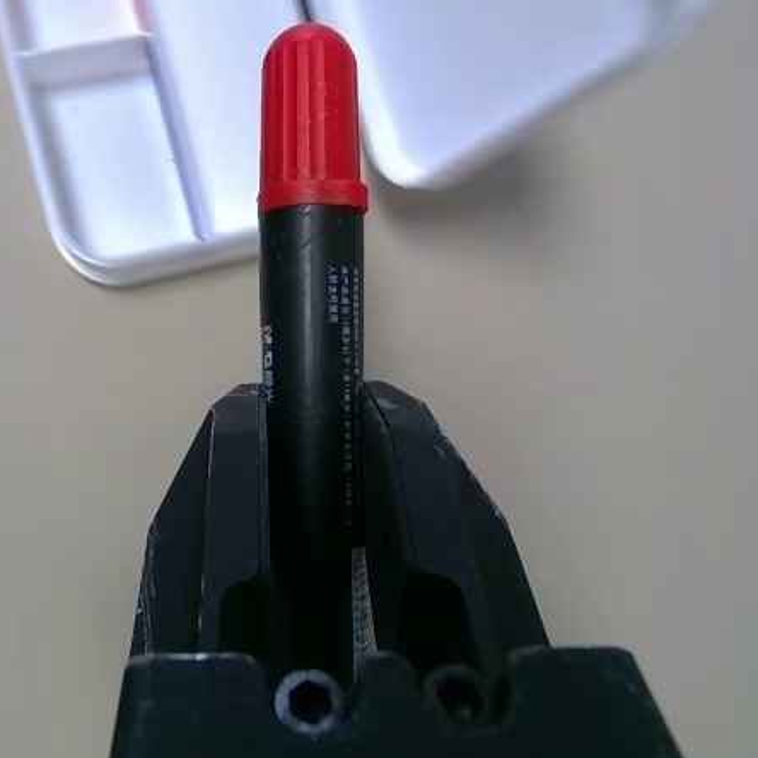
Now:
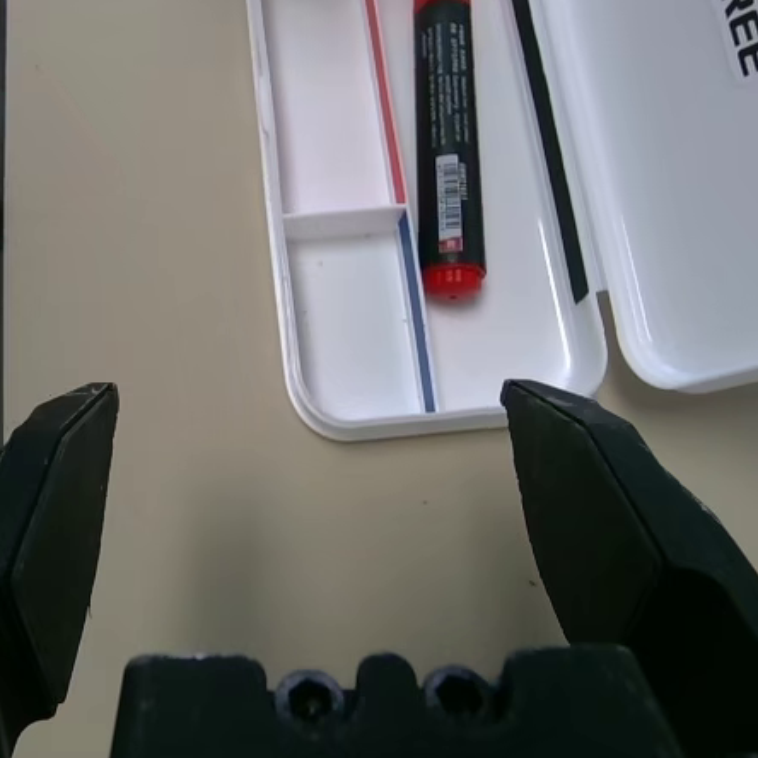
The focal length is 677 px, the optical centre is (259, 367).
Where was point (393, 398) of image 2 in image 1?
[164, 230]
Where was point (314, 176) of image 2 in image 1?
[52, 11]
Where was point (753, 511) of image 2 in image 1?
[502, 295]
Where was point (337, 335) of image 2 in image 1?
[99, 178]
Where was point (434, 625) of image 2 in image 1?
hidden
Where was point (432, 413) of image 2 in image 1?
[203, 242]
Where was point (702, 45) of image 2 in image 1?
out of view
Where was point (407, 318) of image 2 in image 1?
[169, 156]
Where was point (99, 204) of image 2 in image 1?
out of view
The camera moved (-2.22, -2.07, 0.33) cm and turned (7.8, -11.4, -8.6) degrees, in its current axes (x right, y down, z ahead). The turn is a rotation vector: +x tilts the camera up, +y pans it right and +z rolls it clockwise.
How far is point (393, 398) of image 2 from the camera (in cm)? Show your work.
Same point in image 1: (164, 230)
Lens distortion: small
Without the rotation = (164, 230) rotated by (-7.8, 11.4, 8.6) degrees = (314, 322)
Disparity in x = 314 - 393 = -79 px
Pixels from centre = 314 - 259 = 55 px
Depth = (focal length * move right - pixels from centre * move ahead) / disparity = (677 * (-2.22) - 55 * 0.33) / (-79) = (-1502.94 - 18.15) / (-79) = -1521.09 / (-79) = 19.3 cm
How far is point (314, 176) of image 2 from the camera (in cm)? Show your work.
Same point in image 1: (52, 11)
Lens distortion: small
Without the rotation = (52, 11) rotated by (-7.8, 11.4, 8.6) degrees = (243, 116)
Disparity in x = 243 - 314 = -71 px
Pixels from centre = 243 - 259 = -16 px
Depth = (focal length * move right - pixels from centre * move ahead) / disparity = (677 * (-2.22) - (-16) * 0.33) / (-71) = (-1502.94 - (-5.28)) / (-71) = -1497.66 / (-71) = 21.1 cm
